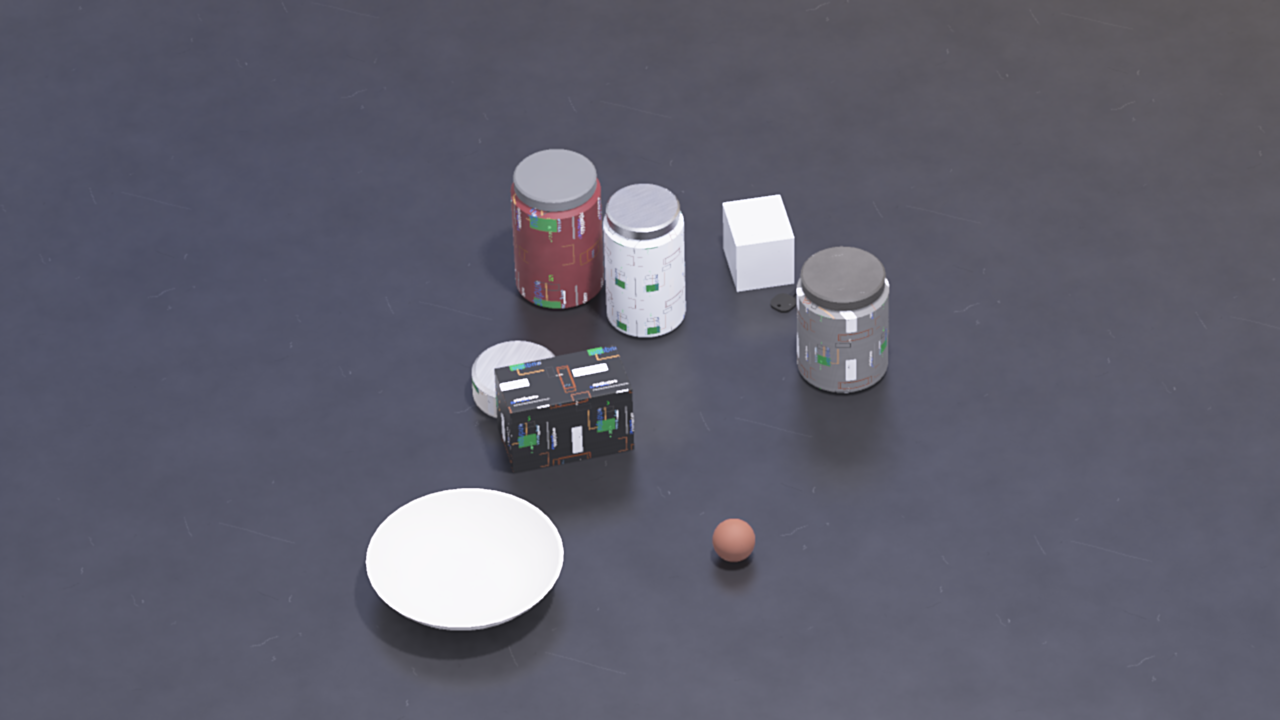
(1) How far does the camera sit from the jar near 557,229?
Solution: 4.51 metres
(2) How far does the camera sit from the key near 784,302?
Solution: 4.58 metres
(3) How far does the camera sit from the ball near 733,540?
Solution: 4.29 metres
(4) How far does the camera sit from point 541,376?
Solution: 4.40 metres
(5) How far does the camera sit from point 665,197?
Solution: 4.49 metres
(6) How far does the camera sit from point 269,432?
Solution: 4.47 metres
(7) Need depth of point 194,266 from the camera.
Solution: 4.65 metres
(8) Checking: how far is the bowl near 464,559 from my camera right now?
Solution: 4.32 metres
